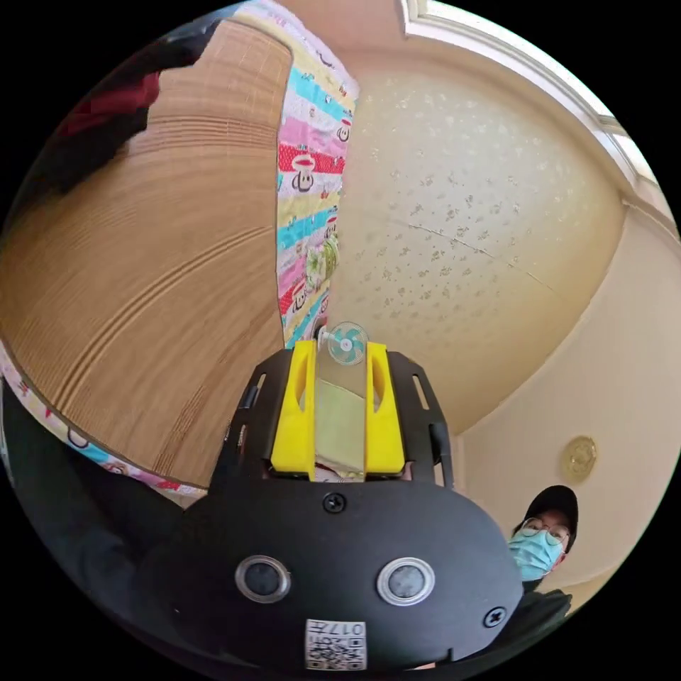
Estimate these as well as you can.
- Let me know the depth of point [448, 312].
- Point [448, 312] appears at a camera distance of 154 cm.
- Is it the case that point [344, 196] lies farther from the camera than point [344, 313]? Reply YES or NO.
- NO
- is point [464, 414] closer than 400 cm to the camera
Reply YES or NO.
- YES
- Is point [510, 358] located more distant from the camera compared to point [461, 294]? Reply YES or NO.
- YES
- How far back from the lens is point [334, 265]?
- The image puts point [334, 265] at a depth of 133 cm.
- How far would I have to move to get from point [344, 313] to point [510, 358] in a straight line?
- Measured in 3D, the distance from point [344, 313] to point [510, 358] is 181 cm.
